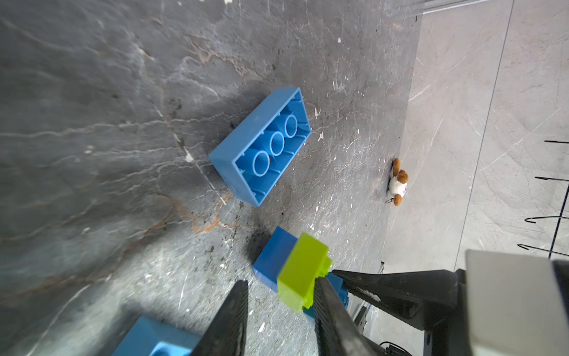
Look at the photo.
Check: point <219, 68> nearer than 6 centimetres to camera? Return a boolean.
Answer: false
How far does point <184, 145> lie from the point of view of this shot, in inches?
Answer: It's 4 inches away.
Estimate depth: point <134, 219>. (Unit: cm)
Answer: Its depth is about 9 centimetres.
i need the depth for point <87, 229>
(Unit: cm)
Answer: I'd estimate 8 centimetres.
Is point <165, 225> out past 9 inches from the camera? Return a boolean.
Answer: false
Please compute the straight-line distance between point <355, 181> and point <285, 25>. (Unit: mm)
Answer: Somewhere around 230 millimetres.
